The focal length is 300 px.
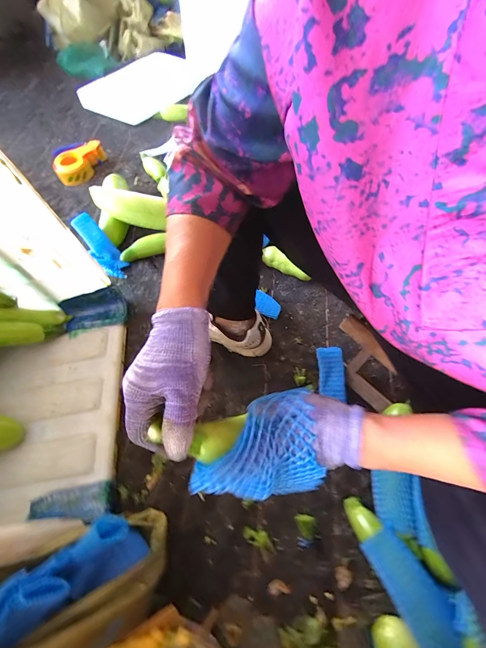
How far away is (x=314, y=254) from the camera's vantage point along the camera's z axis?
56.2 cm

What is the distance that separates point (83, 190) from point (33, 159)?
201mm

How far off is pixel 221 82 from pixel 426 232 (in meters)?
0.208

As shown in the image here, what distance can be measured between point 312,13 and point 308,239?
1.348 ft

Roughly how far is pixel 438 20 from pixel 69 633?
586 mm

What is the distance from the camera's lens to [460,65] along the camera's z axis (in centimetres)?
14.0

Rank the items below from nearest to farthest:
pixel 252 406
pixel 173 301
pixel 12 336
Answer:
pixel 173 301
pixel 252 406
pixel 12 336

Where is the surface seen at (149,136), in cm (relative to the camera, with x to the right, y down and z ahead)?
(-32.4, -65.1, 103.1)

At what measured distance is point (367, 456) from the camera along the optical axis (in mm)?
287

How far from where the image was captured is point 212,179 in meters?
0.297

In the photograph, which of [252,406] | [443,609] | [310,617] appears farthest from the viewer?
[310,617]

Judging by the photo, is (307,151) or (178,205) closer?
(307,151)

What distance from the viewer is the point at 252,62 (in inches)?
8.38

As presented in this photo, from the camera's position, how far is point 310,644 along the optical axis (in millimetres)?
434

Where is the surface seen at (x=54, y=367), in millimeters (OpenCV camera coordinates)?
(-399, 93, 626)

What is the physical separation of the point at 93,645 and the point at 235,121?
1.827 feet

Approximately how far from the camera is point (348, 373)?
62.0cm

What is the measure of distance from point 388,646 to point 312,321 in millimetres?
539

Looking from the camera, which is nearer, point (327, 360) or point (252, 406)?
point (252, 406)

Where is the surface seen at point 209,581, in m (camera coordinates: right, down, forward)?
(-0.053, 0.404, 0.465)

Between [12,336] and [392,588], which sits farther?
[12,336]

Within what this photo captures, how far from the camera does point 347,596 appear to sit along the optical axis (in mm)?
464

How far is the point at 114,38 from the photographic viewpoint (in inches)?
47.03
